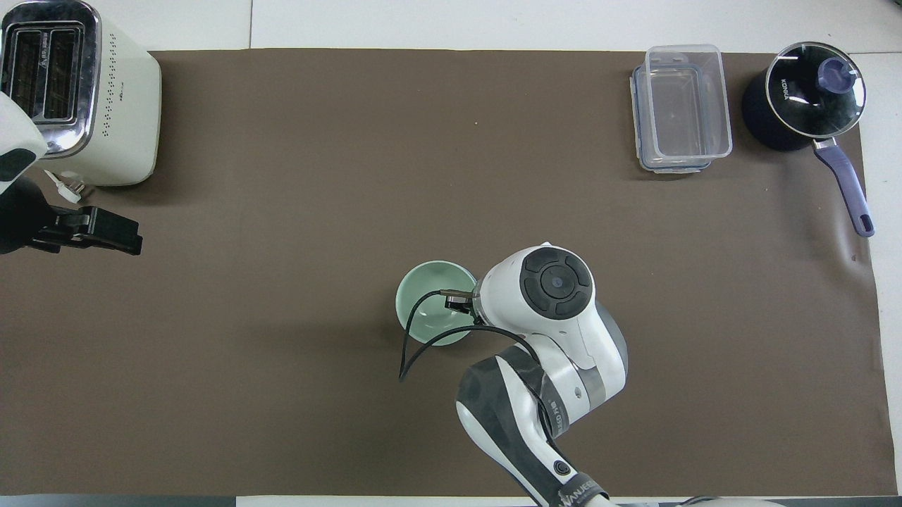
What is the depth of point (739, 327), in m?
0.844
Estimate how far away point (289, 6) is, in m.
0.913
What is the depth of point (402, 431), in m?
0.823
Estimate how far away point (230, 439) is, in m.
0.815
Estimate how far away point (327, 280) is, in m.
0.850
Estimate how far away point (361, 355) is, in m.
0.840
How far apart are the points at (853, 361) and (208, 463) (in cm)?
112.1
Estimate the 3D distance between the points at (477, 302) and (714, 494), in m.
0.579
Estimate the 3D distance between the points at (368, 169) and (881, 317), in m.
0.939
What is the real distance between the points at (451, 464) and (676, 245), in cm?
54.5
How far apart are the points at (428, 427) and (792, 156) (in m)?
0.814
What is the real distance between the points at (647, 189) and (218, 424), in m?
0.853
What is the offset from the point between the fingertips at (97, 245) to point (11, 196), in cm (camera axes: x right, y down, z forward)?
3.4, -3.7, -14.2
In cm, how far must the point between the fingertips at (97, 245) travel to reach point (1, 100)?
20.7
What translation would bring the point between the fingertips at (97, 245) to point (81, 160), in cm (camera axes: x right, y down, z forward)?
-16.9, -13.2, 19.7
